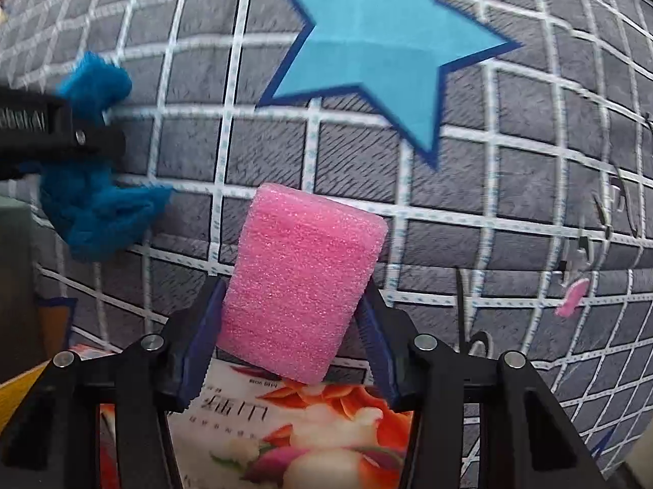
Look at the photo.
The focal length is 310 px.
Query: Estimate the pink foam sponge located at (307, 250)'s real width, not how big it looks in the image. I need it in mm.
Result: roughly 44 mm
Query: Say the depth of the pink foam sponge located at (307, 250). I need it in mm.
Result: roughly 102 mm
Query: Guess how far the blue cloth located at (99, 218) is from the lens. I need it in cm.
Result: roughly 12.3 cm
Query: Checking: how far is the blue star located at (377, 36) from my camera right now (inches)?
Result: roughly 4.9 in
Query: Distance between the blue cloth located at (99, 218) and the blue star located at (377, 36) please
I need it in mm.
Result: roughly 153 mm
